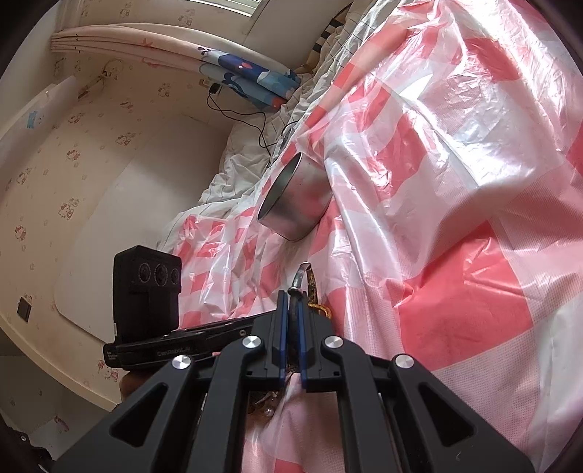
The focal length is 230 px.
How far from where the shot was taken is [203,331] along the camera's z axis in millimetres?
131

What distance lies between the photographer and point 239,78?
77.8 cm

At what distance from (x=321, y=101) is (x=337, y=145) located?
0.248 metres

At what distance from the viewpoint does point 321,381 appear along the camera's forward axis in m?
0.063

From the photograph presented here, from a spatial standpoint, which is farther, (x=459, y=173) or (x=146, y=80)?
(x=146, y=80)

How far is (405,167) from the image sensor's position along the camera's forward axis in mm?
125

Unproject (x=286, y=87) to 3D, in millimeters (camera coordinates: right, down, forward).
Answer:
(-23, -635, 808)

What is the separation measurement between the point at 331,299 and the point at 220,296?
1.303 ft

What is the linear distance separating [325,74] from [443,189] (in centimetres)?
72.3

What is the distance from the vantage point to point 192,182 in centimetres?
106.4

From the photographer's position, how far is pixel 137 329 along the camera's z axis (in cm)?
13.7

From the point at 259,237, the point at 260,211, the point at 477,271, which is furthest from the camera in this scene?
the point at 259,237

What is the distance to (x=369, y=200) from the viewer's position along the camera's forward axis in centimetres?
14.6

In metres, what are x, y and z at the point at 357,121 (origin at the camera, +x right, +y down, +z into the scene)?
(0.073, -0.130, 0.223)

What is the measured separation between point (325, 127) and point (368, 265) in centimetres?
30.3

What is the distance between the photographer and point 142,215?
2.857 ft

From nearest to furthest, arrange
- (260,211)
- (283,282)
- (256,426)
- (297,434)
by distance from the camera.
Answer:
(297,434)
(256,426)
(283,282)
(260,211)

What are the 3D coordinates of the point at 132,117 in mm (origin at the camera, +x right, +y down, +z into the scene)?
(-1007, -767, 1009)

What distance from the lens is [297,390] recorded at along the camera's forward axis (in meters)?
0.116

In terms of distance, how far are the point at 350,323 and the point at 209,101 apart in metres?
1.300

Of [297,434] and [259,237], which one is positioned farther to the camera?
[259,237]

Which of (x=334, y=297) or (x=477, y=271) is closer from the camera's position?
(x=477, y=271)

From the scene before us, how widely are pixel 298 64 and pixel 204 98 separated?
61.9 cm
